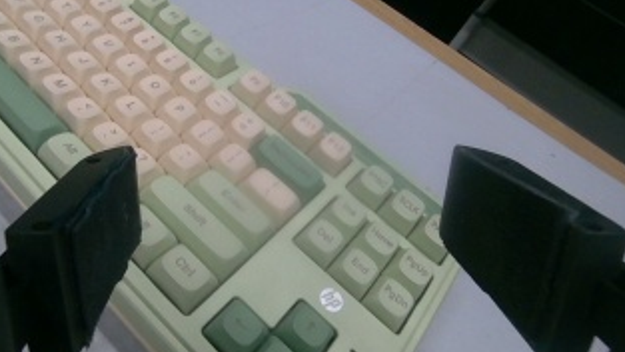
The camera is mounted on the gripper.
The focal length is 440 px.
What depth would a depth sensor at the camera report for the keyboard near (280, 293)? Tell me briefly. The keyboard near (280, 293) is at a depth of 17.5 cm.
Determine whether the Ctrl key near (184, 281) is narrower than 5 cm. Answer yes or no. Yes
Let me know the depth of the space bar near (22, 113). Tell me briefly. In this image, the depth of the space bar near (22, 113) is roughly 18.6 cm.
